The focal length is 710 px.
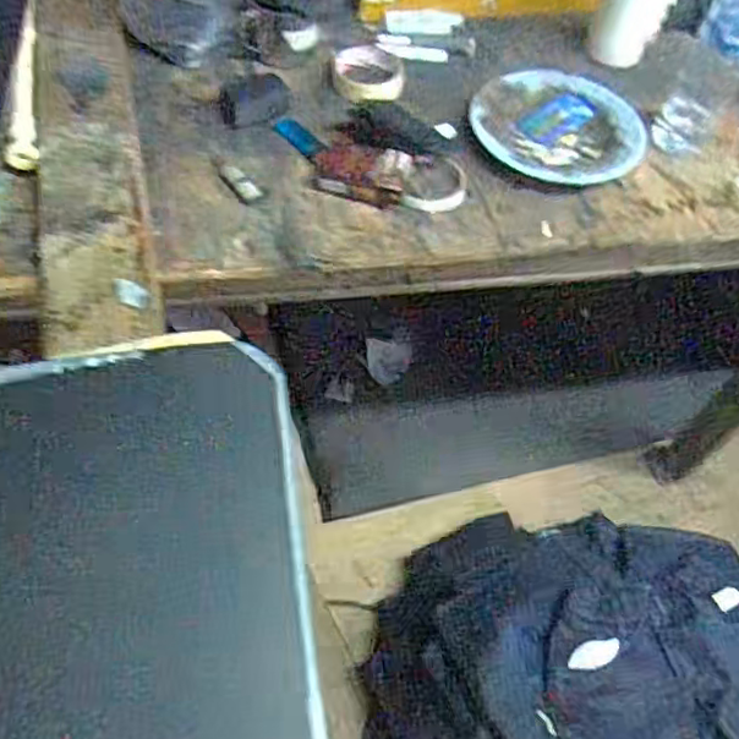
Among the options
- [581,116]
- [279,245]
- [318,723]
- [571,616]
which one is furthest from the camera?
[571,616]

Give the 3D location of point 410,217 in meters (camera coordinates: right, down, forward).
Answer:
(0.043, -0.161, 0.757)

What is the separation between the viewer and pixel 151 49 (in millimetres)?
853

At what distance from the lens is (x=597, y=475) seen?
1.542 metres

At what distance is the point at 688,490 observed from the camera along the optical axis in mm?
1500

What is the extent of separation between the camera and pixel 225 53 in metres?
0.855

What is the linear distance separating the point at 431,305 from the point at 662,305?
0.378 metres

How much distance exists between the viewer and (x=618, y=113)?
82.8 centimetres

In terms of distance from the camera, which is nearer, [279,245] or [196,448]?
[196,448]

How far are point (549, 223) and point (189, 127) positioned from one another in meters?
0.415

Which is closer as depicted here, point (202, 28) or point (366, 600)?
point (202, 28)

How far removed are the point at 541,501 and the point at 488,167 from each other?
2.756ft

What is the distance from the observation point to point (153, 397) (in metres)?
0.563

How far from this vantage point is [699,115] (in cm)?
83.8

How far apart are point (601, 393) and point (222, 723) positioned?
964 mm

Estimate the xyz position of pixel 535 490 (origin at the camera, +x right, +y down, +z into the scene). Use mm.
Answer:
(336, 244, 1449)

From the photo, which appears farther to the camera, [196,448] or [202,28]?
[202,28]

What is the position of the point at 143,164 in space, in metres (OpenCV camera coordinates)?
(-0.230, -0.209, 0.728)

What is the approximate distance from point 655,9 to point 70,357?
2.615ft

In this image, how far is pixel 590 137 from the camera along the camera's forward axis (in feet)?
2.684

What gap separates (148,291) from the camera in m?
0.617

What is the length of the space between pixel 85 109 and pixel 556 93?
0.533 meters

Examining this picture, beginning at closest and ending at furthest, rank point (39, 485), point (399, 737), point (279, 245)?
point (39, 485) → point (279, 245) → point (399, 737)
